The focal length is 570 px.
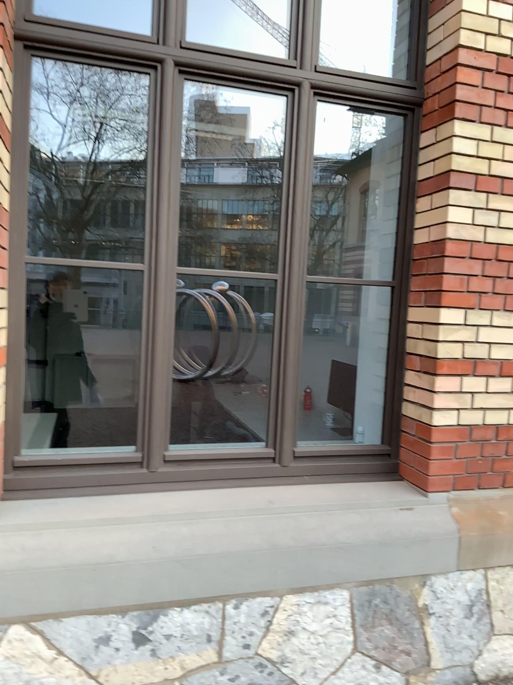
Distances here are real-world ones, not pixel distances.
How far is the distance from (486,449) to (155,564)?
148 cm

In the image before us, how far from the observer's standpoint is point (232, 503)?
2.18 metres

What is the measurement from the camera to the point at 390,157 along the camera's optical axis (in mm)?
2877

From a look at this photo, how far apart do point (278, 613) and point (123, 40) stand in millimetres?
2249

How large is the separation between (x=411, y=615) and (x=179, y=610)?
984 mm

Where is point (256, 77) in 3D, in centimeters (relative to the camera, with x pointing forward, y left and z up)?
(232, 0, 105)

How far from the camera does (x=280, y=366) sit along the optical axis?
2416mm

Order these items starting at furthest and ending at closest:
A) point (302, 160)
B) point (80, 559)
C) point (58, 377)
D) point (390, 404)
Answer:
point (58, 377) > point (390, 404) > point (302, 160) > point (80, 559)

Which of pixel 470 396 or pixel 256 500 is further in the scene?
pixel 470 396

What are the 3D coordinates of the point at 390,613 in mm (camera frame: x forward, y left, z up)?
(2316, -549, -1131)

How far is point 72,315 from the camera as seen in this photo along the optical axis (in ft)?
15.0

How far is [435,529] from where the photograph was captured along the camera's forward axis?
2.35 m

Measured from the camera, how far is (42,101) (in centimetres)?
342

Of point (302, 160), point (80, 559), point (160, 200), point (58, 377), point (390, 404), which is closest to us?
point (80, 559)

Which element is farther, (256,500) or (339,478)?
(339,478)

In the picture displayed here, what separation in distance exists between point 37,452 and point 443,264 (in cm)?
184

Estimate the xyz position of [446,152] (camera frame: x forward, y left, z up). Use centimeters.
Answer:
(238, -80, 77)

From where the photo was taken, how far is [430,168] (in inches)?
94.6

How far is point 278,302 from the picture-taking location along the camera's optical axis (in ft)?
7.84

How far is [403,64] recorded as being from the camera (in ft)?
8.86

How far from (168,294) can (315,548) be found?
1142mm

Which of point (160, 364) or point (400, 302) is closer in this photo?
point (160, 364)

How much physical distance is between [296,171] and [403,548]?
1.62 m
